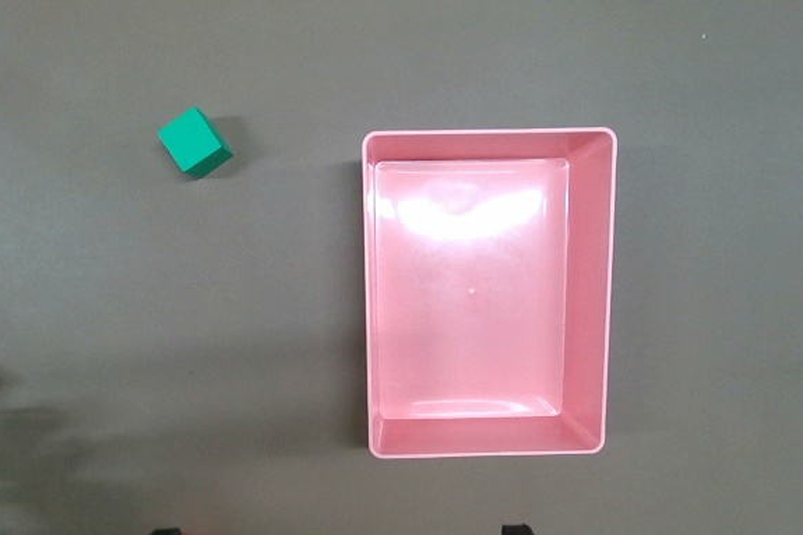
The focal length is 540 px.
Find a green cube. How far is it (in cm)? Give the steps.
Pixel: (190, 138)
Edges: (174, 158), (215, 129)
Size in the image = √((215 - 174)² + (158 - 129)²) = 50 px
Actual size ≈ 5.2 cm
Distance from the camera = focal length · actual size / size in the image = 540 · 5.2 / 50 = 56.2 cm
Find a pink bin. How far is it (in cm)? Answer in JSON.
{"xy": [489, 222], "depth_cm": 61.4}
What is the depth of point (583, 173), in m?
0.574
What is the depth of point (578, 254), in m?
0.592
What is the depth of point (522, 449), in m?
0.566
